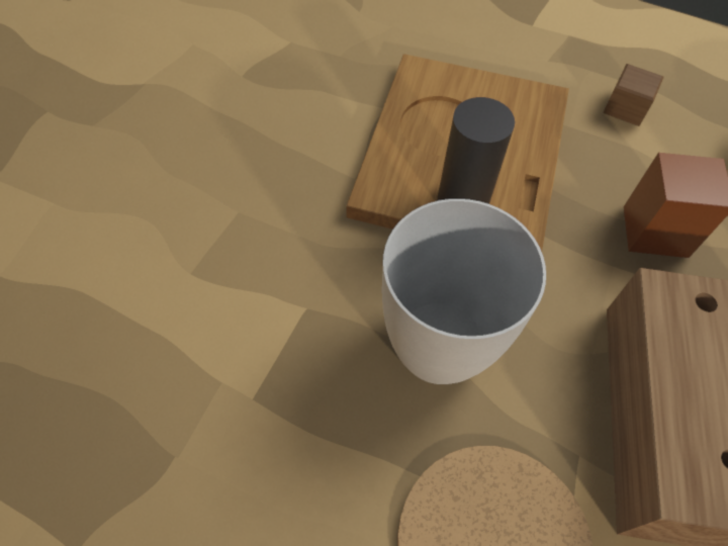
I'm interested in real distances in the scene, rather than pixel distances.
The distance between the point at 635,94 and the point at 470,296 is 0.180 m.
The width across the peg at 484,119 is 0.030 m.
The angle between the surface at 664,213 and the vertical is 0 deg.
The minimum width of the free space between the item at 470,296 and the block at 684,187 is 0.094 m.
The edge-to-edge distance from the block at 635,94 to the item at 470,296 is 0.173 m.
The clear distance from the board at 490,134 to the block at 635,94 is 0.026 m.
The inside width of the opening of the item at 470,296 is 0.064 m.
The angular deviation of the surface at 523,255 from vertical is 1 deg.
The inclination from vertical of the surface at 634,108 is 0 deg.
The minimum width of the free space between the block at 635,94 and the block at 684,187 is 0.066 m.
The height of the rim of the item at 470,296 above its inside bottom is 0.077 m.
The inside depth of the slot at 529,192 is 0.005 m.
